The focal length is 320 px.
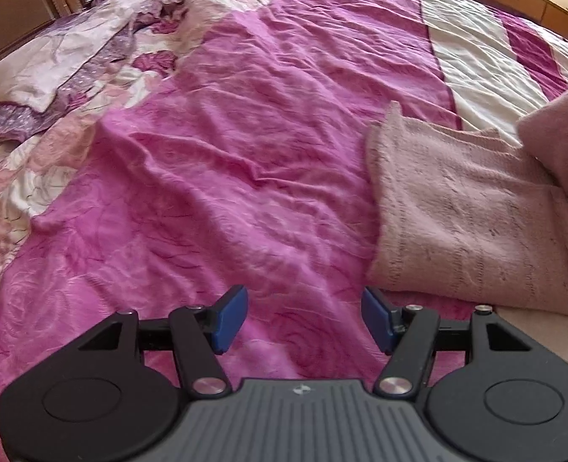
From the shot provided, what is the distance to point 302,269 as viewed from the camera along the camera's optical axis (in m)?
0.209

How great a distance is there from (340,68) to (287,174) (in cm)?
26.1

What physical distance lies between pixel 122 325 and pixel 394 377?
79mm

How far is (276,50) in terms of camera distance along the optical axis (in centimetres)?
46.4

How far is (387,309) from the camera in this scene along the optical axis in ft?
0.346

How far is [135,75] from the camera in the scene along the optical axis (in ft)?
1.326

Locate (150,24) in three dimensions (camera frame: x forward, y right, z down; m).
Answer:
(0.568, -0.318, -0.470)

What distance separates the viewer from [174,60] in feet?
1.484

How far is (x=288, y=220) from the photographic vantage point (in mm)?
244

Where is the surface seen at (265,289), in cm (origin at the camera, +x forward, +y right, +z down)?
(20.3, -1.2, 3.8)

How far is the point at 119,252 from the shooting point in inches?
8.93

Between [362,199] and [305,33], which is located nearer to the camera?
[362,199]

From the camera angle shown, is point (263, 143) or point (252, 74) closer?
point (263, 143)

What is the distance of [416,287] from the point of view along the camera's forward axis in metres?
0.202

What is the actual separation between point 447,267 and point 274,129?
0.703 feet

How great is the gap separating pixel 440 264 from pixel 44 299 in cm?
28.1

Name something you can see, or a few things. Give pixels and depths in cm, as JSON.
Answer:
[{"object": "pale pink knitted sweater", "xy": [472, 228], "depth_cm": 23.3}, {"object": "magenta bedspread", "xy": [240, 165], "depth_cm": 28.8}]

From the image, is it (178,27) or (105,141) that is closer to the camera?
(105,141)
